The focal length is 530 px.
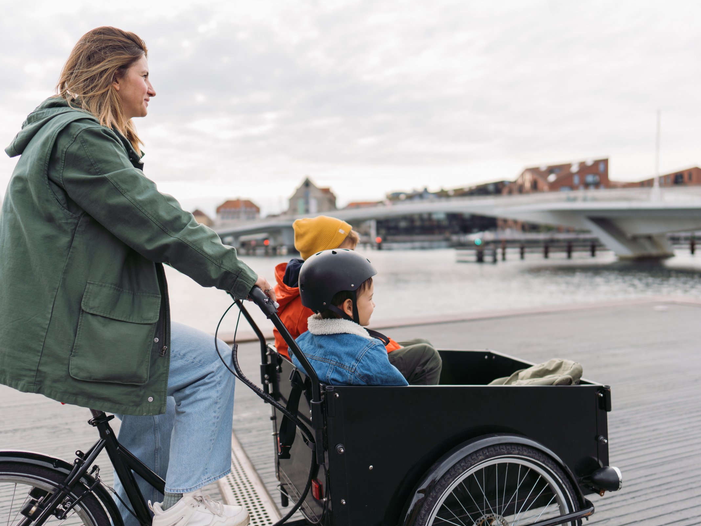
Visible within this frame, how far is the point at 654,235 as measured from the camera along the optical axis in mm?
38383

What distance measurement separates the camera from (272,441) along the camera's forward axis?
9.50ft

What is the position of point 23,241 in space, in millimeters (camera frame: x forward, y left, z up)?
(1165, 744, 48)

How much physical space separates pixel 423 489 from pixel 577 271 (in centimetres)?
3216

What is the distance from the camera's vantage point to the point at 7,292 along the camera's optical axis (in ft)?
3.78

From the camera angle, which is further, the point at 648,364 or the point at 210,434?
the point at 648,364

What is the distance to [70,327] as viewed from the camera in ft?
3.85

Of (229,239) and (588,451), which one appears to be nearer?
(588,451)

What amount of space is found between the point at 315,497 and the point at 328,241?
39.3 inches

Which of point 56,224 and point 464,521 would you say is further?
point 464,521

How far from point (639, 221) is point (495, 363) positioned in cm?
3824

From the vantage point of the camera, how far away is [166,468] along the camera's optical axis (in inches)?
63.6

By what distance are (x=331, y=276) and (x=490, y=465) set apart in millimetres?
710

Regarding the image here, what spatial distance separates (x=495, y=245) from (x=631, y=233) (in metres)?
16.6

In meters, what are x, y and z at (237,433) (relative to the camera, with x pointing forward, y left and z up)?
(3.03, 0.66, -0.99)

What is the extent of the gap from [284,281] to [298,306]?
0.14 metres

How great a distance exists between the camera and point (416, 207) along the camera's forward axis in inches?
1964

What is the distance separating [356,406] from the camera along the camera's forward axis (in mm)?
1366

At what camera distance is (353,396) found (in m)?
1.36

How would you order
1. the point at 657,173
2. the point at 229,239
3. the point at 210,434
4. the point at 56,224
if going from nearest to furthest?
1. the point at 56,224
2. the point at 210,434
3. the point at 657,173
4. the point at 229,239

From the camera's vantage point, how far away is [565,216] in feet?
123

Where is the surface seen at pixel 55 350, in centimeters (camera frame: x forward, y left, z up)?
(116, 67, -20)

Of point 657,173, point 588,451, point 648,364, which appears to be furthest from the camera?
point 657,173
